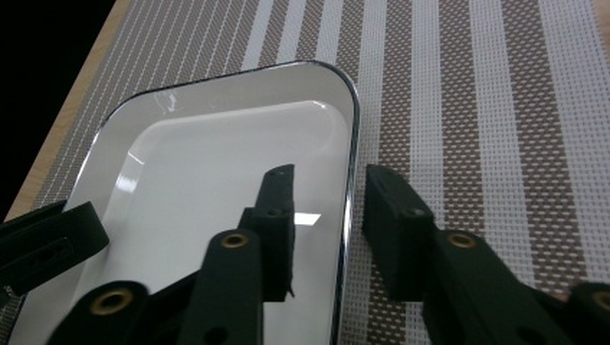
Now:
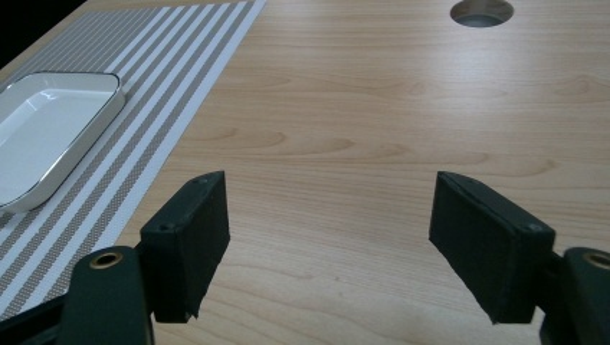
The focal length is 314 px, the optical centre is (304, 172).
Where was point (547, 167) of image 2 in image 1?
out of view
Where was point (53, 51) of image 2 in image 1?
[128, 51]
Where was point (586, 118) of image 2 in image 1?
out of view
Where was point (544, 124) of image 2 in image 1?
out of view
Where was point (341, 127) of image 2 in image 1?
out of view
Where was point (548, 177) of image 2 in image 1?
out of view
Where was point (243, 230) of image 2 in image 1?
out of view
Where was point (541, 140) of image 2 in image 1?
out of view
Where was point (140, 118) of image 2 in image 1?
[424, 155]
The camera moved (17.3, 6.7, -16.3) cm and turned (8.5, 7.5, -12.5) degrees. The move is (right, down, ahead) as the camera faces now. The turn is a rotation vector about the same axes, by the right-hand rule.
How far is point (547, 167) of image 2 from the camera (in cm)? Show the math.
Match in image 1: out of view, so can't triangulate
Depth by eye ≈ 17.8 cm
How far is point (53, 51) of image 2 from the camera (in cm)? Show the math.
Match in image 1: (128, 51)
Lens distortion: small
Without the rotation = (128, 51) rotated by (-8.5, -7.5, 12.5) degrees = (109, 55)
Parallax in x = 109 − 53 = 56 px
Pixels from centre = 109 − 304 = -195 px
Depth = (focal length × move right − pixels from centre × move ahead) ÷ parallax = (314 × 17.3 − (-195) × (-16.3)) ÷ 56 = (5432.2 − 3178.5) ÷ 56 = 2253.7 ÷ 56 = 40.2 cm
